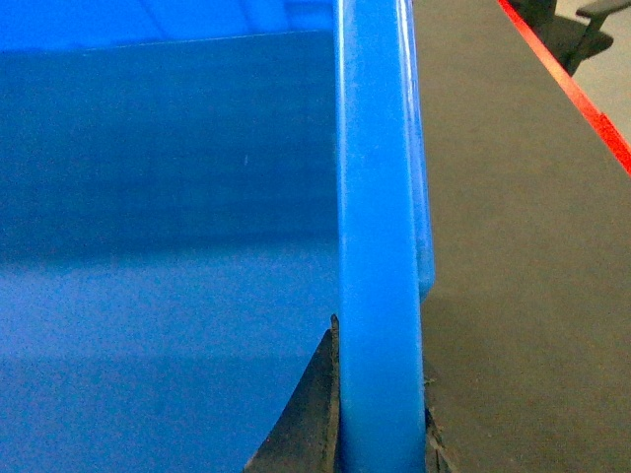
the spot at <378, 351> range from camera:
7.2 cm.
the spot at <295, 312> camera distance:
23.6 cm.
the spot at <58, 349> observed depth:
24.4 cm.
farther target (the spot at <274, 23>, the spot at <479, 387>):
The spot at <479, 387>.
